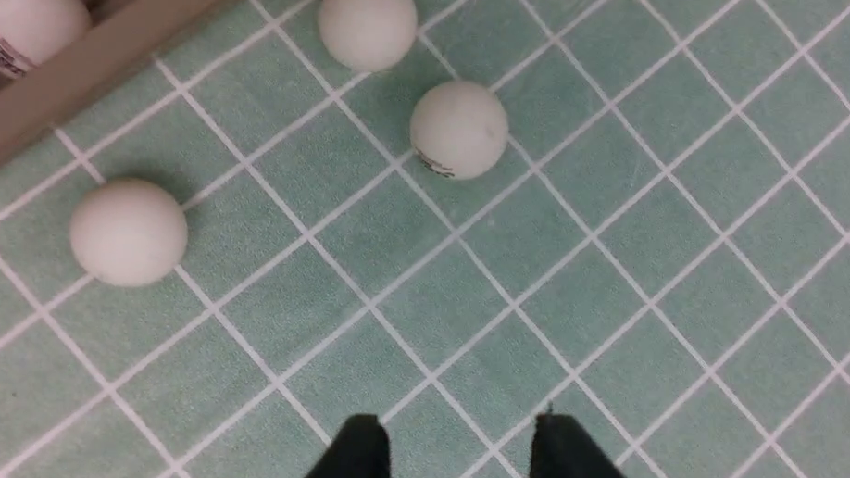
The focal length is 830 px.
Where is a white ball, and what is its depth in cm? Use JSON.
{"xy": [369, 9], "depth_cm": 31.3}
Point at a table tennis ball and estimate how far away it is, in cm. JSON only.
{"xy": [31, 17], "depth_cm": 28.7}
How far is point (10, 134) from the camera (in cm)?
22.9
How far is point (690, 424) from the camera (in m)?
0.354
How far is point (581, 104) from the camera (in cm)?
36.5
